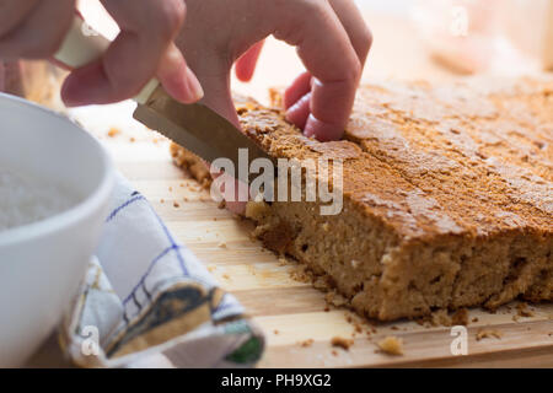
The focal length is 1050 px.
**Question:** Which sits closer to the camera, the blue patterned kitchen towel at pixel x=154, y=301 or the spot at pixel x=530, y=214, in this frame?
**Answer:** The blue patterned kitchen towel at pixel x=154, y=301.

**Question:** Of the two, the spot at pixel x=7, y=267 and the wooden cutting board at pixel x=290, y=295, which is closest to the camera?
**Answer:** The spot at pixel x=7, y=267.

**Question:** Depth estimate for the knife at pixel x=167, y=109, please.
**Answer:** Around 56.3 cm.

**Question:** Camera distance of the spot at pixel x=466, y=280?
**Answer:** Around 59.7 cm.

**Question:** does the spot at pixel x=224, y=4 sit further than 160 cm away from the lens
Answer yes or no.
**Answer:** No.

